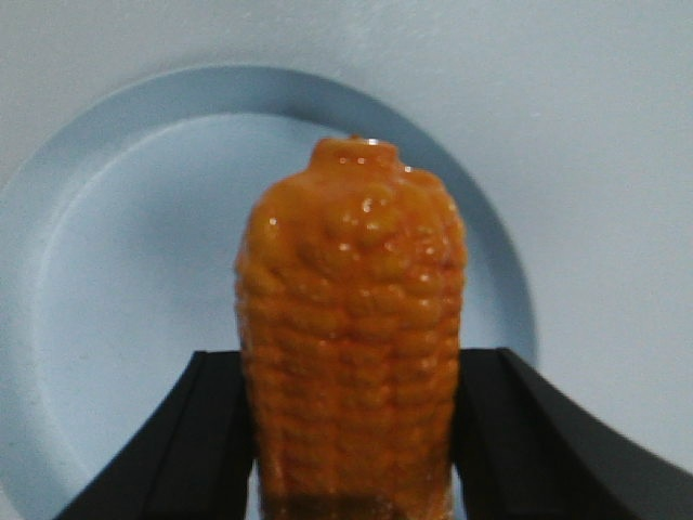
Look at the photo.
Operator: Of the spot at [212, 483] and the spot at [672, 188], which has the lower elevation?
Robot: the spot at [672, 188]
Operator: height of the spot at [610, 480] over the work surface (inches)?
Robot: 4.5 inches
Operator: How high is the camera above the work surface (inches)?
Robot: 7.2 inches
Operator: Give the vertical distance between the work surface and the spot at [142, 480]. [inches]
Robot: 4.2 inches
